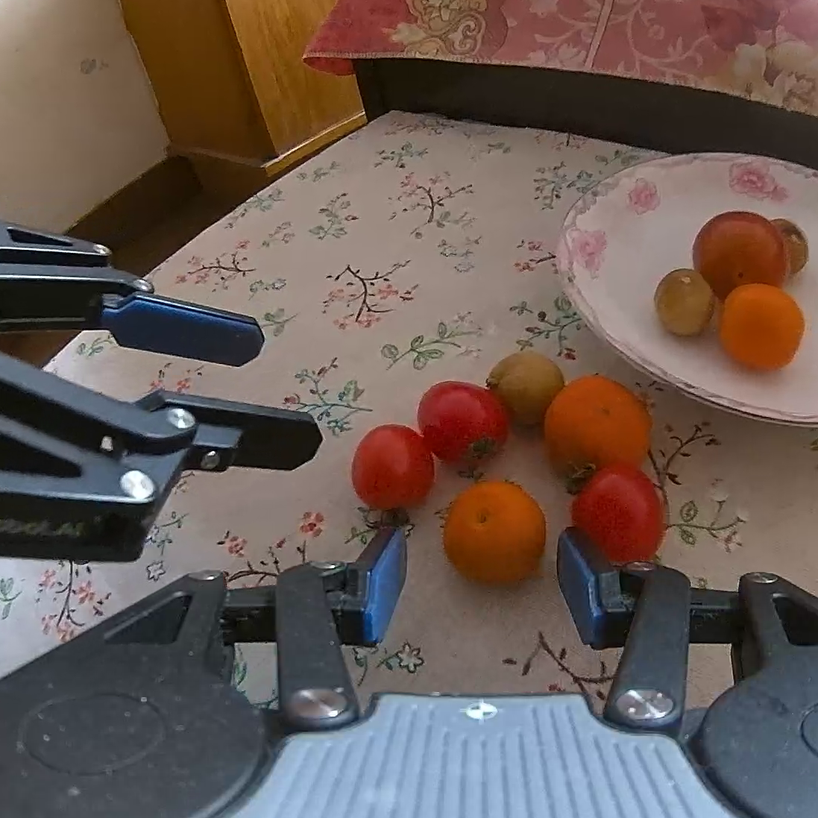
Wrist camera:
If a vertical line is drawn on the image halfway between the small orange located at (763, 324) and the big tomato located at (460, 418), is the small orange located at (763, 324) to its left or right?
right

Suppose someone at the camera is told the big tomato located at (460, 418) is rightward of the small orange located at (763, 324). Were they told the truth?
no

